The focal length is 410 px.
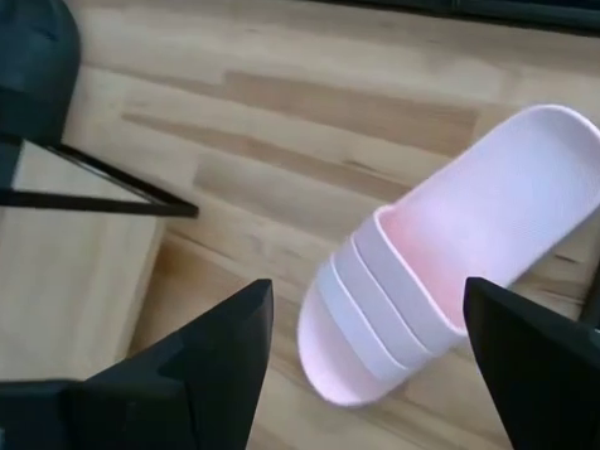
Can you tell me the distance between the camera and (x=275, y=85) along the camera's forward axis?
1.198 ft

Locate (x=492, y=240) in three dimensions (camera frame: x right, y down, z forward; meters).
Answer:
(0.126, 0.010, 0.259)

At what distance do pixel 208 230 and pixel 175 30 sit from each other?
0.204m

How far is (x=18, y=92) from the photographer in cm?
44.6

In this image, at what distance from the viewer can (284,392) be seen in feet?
1.150

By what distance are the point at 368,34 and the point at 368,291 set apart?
8.19 inches

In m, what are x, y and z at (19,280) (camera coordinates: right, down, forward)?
(-0.284, 0.056, 0.439)

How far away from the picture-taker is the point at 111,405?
0.044m

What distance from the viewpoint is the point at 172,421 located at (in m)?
0.056

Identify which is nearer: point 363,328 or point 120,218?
point 363,328

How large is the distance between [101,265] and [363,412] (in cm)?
26.5

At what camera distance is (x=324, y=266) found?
0.296m

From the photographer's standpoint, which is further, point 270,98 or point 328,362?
point 270,98

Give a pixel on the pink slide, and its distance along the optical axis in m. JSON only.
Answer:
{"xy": [453, 256], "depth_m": 0.267}

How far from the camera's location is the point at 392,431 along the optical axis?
307mm

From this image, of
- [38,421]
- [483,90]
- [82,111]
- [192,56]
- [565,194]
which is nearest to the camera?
[38,421]

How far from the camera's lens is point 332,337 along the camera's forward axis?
0.304 m

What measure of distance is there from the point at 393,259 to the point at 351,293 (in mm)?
42
